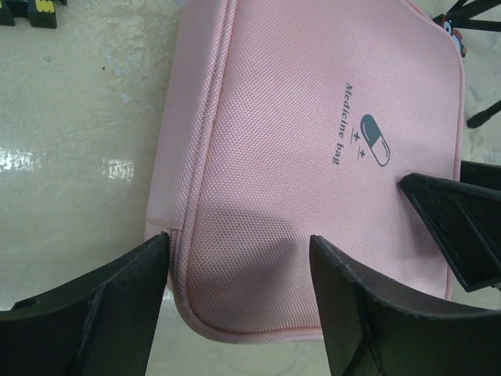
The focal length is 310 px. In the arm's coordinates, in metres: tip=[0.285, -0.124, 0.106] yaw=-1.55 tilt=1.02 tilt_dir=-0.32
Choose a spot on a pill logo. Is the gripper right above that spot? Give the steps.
Pill logo: pixel (369, 128)
Where the gripper would land: (238, 240)
Gap right in the picture ≈ 0.093 m
Gap up in the picture ≈ 0.070 m
Picture right, in the arm's axes = (cos(yaw), sin(yaw)) = (cos(-1.55), sin(-1.55)) = (0.021, -1.000)
Picture up, in the arm's axes = (-sin(yaw), cos(yaw)) = (1.000, 0.021)
Move = gap right × picture right + gap up × picture up = 0.093 × (0.021, -1.000) + 0.070 × (1.000, 0.021) = (0.072, -0.092) m
Goal = tip + move = (0.285, -0.124) + (0.072, -0.092) = (0.357, -0.216) m
Distance to move = √(0.072² + (-0.092)²) = 0.117 m
Lined up (within 0.02 m)? 0.117 ≥ 0.02, so no
